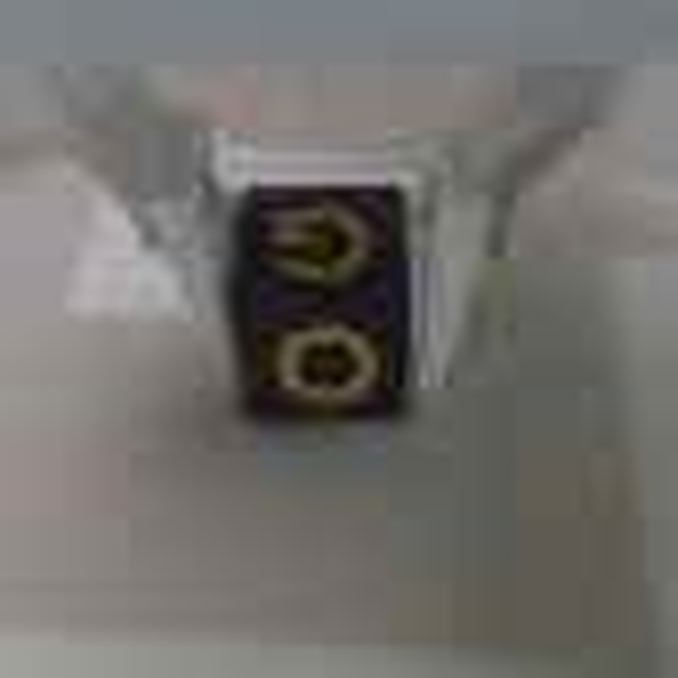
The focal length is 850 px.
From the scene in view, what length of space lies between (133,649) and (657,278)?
0.143 m

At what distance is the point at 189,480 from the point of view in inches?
6.65

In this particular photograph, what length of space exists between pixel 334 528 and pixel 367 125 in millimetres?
120

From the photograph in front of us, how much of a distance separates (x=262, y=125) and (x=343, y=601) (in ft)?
0.450

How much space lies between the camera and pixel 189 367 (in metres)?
0.188

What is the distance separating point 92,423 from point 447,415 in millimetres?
75

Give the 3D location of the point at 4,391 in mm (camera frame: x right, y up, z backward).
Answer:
(-74, -11, -185)

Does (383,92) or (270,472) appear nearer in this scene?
(270,472)

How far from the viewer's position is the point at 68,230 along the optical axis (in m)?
0.219

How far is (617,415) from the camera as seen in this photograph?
0.179 metres

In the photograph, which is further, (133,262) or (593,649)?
(133,262)

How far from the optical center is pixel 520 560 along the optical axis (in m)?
0.157

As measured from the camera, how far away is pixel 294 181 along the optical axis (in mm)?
230

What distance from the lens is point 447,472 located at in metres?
0.170

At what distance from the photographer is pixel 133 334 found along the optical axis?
0.195 metres

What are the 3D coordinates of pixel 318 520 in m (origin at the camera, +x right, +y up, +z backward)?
(-0.005, -0.035, -0.163)

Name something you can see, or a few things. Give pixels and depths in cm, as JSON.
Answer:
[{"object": "white bin", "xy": [343, 569], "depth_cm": 15.6}]
